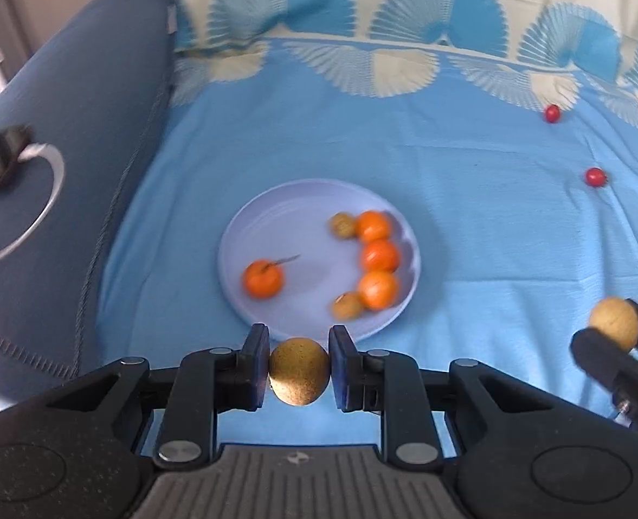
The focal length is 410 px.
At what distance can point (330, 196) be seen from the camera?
442mm

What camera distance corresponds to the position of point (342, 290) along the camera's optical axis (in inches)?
15.27

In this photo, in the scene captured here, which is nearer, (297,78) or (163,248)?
(163,248)

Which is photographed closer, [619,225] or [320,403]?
[320,403]

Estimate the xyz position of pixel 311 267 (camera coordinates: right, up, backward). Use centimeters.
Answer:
(-0.7, -0.8, -40.2)

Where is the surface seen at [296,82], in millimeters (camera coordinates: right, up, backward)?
(-32, 266, -567)

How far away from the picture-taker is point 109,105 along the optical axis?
1.290 ft

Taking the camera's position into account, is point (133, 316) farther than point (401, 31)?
No

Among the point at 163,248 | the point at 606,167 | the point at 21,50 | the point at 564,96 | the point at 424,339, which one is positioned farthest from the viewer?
the point at 21,50

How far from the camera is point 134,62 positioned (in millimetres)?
451

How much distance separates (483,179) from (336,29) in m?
0.367

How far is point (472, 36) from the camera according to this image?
2.036 feet

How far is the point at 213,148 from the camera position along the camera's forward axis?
0.499 metres

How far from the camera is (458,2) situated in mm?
578

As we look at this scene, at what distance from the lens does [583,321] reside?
36.7 centimetres

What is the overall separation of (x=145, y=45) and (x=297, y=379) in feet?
1.793

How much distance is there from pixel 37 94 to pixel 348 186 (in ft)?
1.200

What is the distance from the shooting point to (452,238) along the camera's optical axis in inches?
17.03

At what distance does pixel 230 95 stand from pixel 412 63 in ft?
1.021

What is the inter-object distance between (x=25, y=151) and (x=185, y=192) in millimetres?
212

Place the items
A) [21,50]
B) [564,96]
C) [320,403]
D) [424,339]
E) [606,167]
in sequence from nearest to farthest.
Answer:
[320,403]
[424,339]
[606,167]
[564,96]
[21,50]

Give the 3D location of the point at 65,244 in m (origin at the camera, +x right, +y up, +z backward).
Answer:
(-0.227, 0.011, -0.311)

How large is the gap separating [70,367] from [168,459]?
29.3cm
